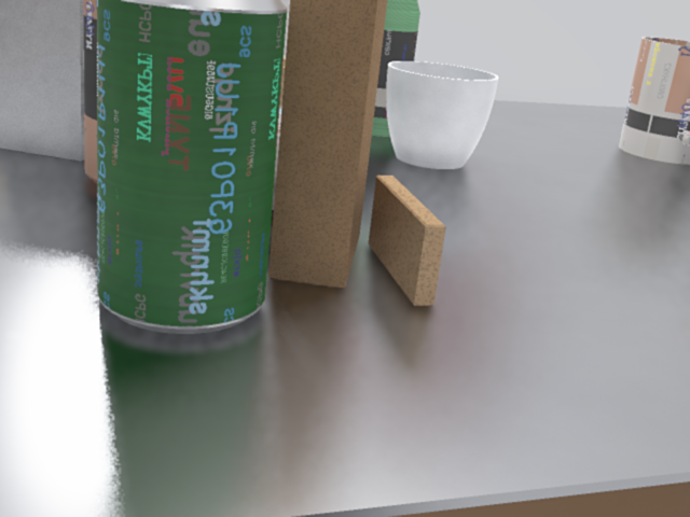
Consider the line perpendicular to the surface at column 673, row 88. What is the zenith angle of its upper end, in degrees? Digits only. 89
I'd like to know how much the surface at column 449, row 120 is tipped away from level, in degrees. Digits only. 81
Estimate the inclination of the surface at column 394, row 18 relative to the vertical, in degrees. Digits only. 0
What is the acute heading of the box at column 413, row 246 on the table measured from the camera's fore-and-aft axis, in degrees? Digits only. 16
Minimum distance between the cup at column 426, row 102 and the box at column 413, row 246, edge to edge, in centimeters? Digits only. 16.5
